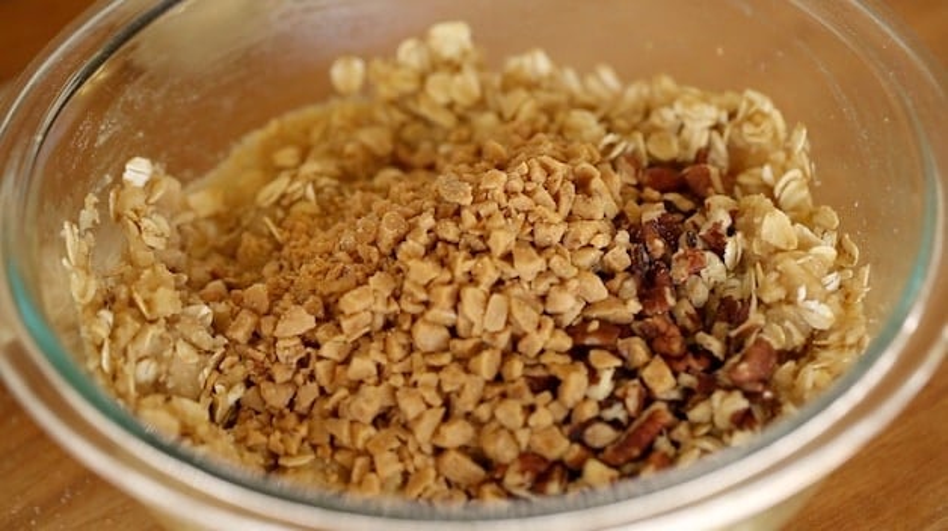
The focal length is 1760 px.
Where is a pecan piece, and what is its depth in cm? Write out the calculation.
Position in the image: (639, 436)
Edge pixels: (606, 463), (669, 412)
Apparent size = √((669 − 606)² + (463 − 412)²) = 81 px
Real size ≈ 1.7 cm
Depth = focal length × real size / apparent size = 1760 × 1.7 / 81 = 36.9 cm
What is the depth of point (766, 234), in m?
0.40
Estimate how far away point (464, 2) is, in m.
0.49
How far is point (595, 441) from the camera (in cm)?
36.9
